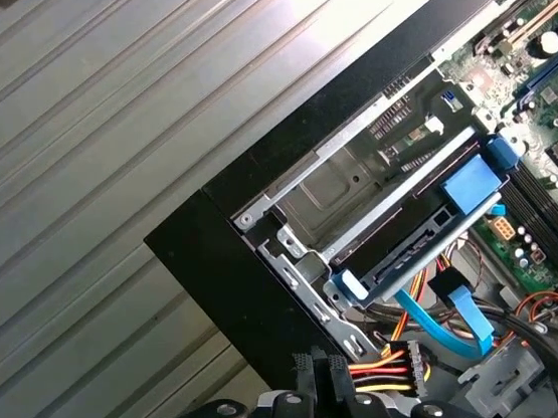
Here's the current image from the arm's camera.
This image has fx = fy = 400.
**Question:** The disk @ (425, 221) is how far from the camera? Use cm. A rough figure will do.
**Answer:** About 20 cm.

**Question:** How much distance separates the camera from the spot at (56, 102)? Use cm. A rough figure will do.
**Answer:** About 36 cm.

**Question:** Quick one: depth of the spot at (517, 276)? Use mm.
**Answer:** About 341 mm.

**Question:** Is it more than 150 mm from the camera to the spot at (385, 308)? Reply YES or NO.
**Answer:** YES.

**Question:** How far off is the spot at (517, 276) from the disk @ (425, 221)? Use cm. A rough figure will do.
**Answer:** About 20 cm.

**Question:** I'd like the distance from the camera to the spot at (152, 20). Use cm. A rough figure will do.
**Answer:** About 36 cm.

